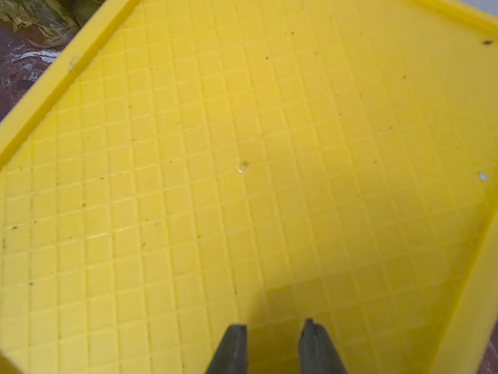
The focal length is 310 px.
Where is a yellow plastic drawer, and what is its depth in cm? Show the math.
Pixel: (278, 150)
Edges: (4, 120), (491, 327)
Apparent size = sqrt((491 - 4)^2 + (327 - 120)^2) = 529 px
Physical size: about 18.8 cm
Distance from the camera = focal length * physical size / apparent size = 310 * 18.8 / 529 = 11.0 cm
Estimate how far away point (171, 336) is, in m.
0.101
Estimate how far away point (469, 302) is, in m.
0.097
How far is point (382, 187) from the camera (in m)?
0.112
